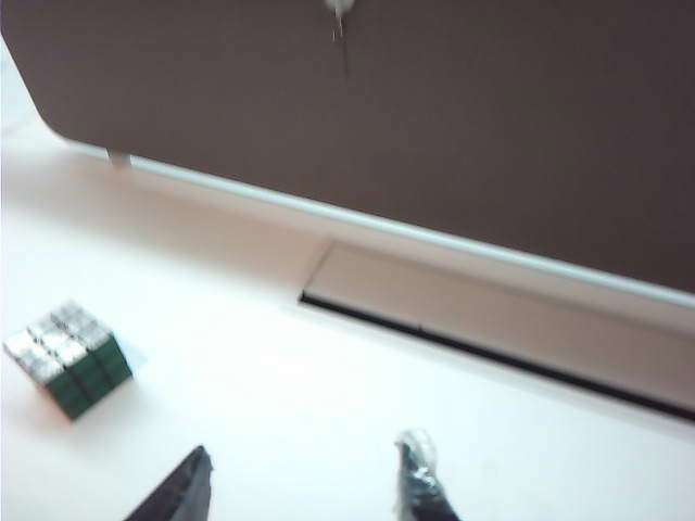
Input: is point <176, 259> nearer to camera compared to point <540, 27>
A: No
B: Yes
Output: A: No
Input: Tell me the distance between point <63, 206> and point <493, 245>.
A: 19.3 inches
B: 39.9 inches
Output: A: 19.3 inches
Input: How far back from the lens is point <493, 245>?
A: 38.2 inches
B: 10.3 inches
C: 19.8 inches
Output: C: 19.8 inches
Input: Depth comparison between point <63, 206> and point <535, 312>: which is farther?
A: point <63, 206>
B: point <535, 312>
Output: A: point <63, 206>
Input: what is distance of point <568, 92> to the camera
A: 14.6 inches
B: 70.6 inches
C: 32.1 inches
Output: A: 14.6 inches
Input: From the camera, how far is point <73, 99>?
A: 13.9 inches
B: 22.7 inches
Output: B: 22.7 inches
